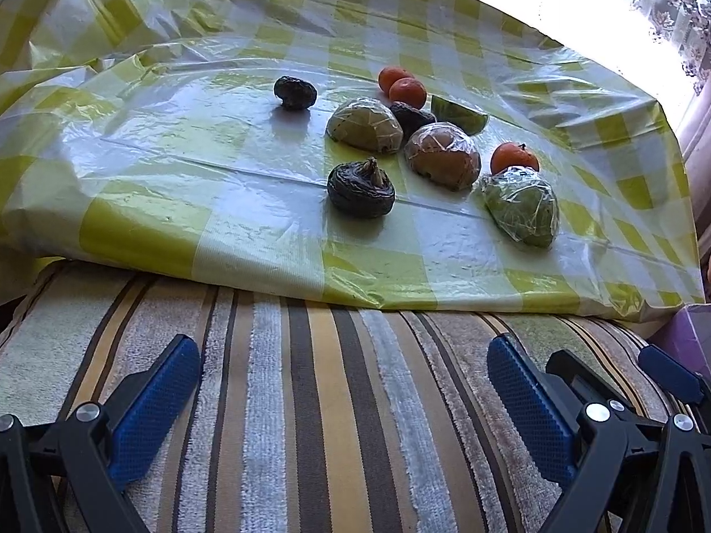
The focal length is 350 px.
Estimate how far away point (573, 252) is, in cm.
23.8
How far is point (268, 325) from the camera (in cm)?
13.4
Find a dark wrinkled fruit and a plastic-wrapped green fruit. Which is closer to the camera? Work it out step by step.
Dark wrinkled fruit: pixel (359, 190), depth ≈ 19.0 cm
Plastic-wrapped green fruit: pixel (519, 200), depth ≈ 22.1 cm
Compare the depths: 19.0 < 22.1
Answer: dark wrinkled fruit
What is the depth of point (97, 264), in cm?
13.9
